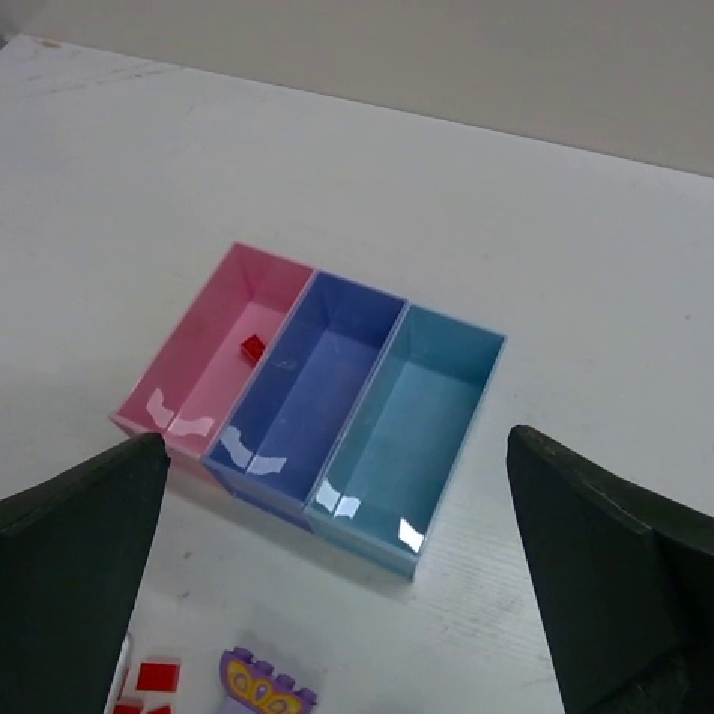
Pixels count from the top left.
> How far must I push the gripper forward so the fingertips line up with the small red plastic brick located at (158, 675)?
0.4 inches
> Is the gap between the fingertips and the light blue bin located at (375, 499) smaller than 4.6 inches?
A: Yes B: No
B
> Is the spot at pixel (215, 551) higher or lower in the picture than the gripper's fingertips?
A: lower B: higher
A
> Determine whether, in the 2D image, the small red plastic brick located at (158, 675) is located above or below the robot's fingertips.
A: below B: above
A
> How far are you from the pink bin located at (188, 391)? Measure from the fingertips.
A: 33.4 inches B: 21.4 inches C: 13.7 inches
C
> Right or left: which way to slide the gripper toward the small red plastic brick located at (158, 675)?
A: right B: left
B
